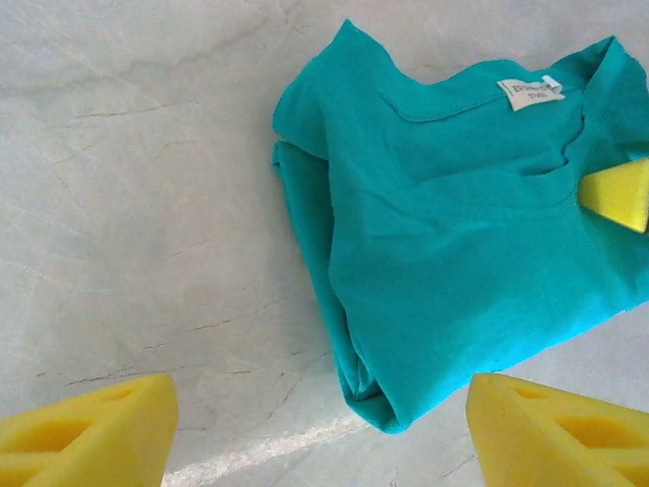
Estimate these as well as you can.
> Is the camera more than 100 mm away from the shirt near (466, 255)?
Yep
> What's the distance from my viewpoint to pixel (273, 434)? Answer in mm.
It's 175 mm away.
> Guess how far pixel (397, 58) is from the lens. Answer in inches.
I'd estimate 8 in.
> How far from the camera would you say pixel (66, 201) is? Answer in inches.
I'd say 6 in.
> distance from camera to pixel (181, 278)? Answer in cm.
Roughly 16 cm from the viewpoint.
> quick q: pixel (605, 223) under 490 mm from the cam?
Yep
